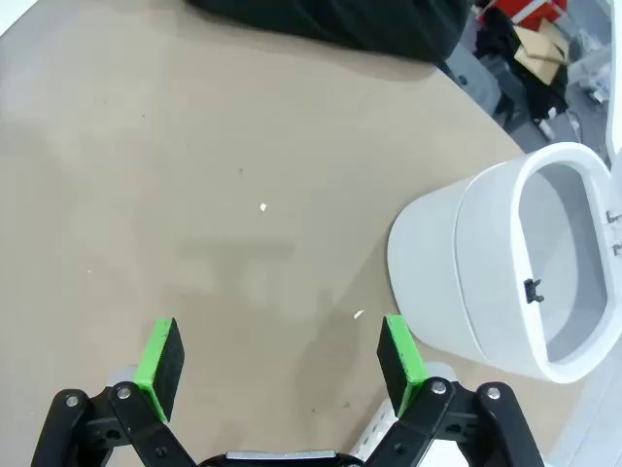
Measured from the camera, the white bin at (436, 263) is 8.0 in away.
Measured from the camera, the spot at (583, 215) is 7.6 in away.
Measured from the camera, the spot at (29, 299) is 7.9 in away.
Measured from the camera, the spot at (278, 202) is 10.0 in away.
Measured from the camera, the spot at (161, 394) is 4.0 in away.
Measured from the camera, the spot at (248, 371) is 9.3 in away.
